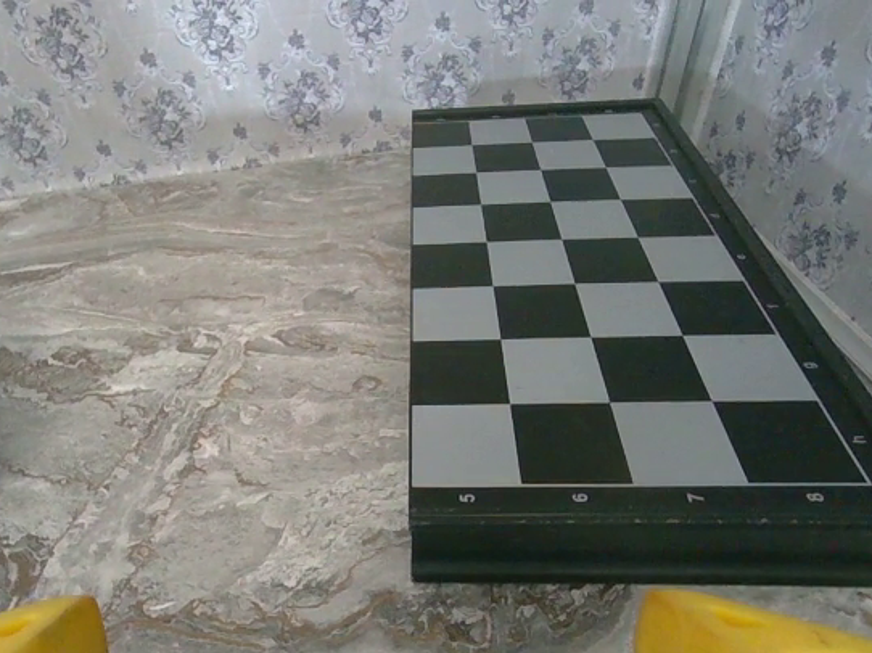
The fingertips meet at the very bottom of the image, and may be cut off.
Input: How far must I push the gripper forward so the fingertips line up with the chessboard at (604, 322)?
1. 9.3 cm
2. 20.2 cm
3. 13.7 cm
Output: 2
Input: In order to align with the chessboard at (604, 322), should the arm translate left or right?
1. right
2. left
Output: 1
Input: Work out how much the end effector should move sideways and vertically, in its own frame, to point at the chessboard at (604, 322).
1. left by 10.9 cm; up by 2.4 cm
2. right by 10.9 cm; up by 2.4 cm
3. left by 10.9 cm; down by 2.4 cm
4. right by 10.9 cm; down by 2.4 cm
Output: 4
